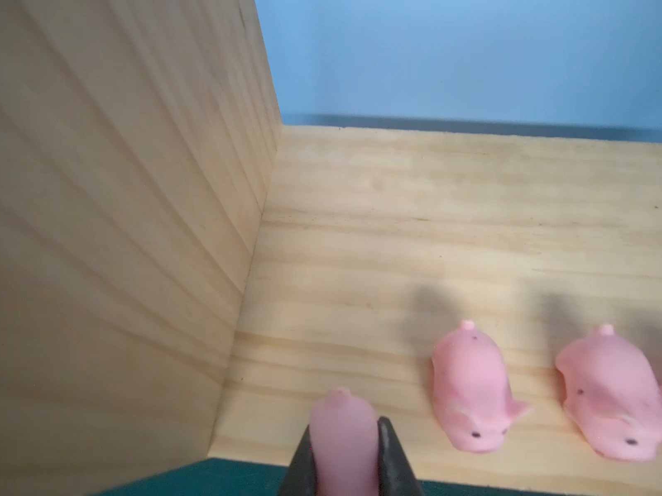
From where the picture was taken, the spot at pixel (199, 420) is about 11.4 cm away.
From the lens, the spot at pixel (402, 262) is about 15.7 cm away.
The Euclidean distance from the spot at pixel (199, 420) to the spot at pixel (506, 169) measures 22.1 cm.
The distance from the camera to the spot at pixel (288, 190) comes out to 18.4 cm.
